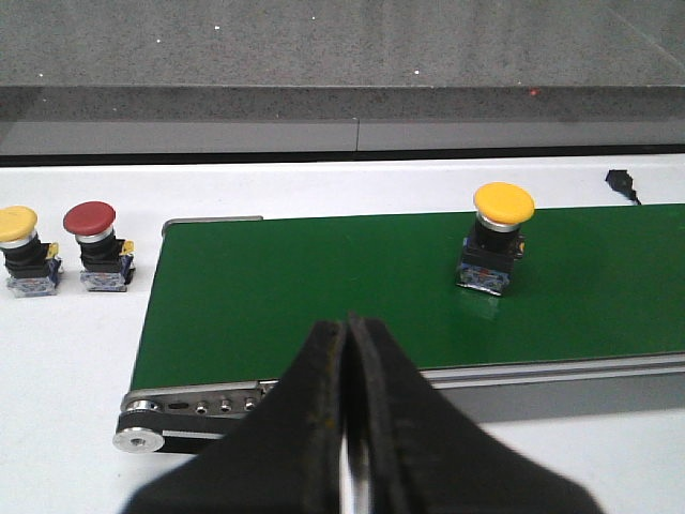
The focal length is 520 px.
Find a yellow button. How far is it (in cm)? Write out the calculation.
Pixel: (503, 202)
Edges: (474, 197), (533, 209)
Size in pixels = sqrt((533 - 474)**2 + (209 - 197)**2) = 60 px
True size ~ 3.7 cm
Depth = focal length * true size / size in pixels = 520 * 3.7 / 60 = 32.1 cm
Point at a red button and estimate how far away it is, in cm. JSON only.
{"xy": [89, 218], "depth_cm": 41.1}
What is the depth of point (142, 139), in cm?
57.8
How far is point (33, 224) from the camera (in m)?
0.413
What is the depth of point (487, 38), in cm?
64.9
